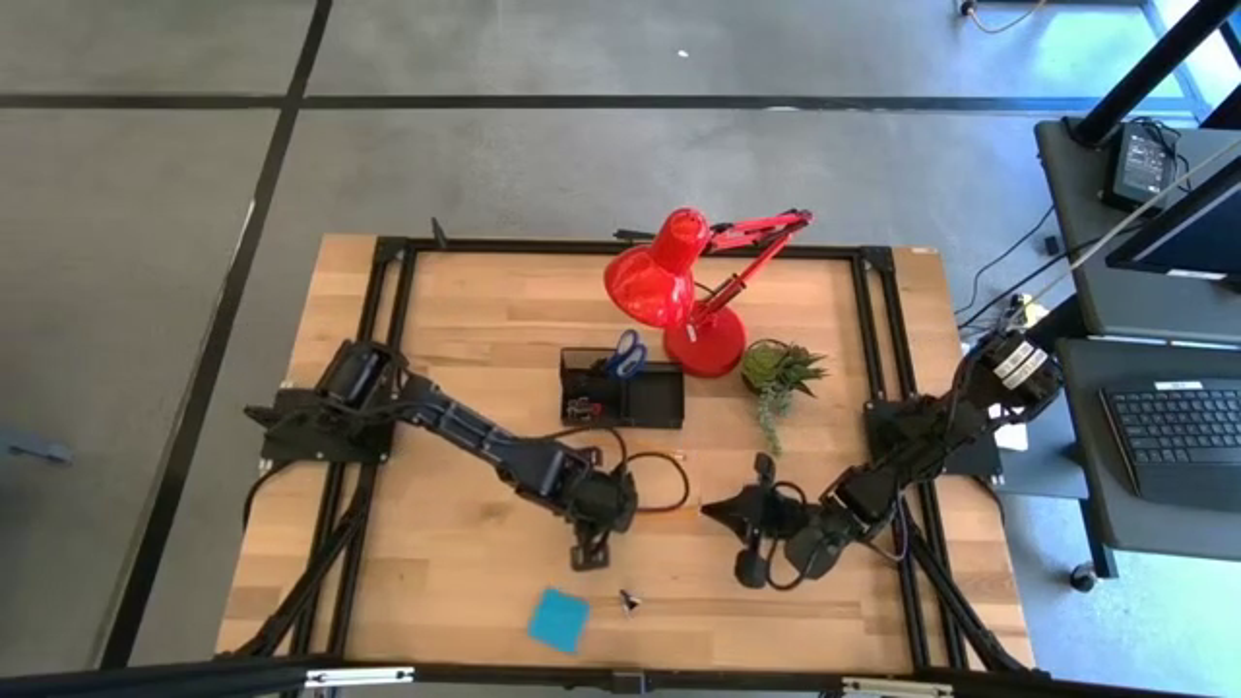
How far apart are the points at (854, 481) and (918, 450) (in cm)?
10.1
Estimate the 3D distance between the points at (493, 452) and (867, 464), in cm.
48.2
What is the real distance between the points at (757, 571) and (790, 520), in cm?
8.2
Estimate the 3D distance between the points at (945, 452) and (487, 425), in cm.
53.0
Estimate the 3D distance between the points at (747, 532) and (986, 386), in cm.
36.5
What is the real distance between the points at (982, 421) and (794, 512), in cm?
27.7
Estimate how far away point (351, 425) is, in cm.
89.5
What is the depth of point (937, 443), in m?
0.706
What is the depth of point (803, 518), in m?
0.840
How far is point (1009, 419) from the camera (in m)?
0.666
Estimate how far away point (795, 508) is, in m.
0.851
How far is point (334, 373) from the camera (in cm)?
68.9
